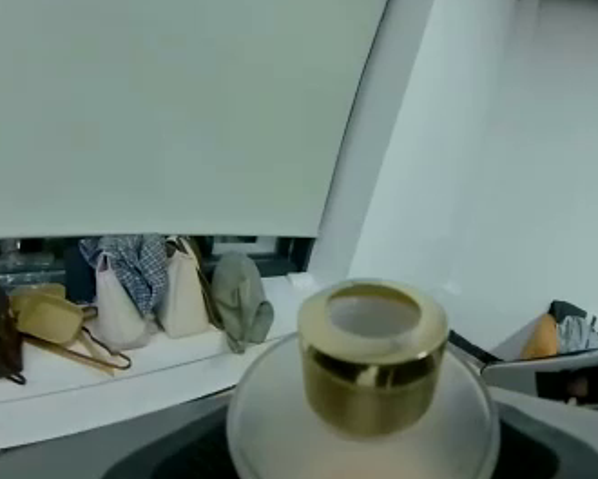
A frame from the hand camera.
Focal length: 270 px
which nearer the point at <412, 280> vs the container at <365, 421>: container at <365, 421>
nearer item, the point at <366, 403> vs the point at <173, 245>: point at <366, 403>
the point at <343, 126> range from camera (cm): 110.4
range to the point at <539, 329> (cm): 99.8
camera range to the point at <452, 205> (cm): 151.2
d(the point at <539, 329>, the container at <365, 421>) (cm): 155.4
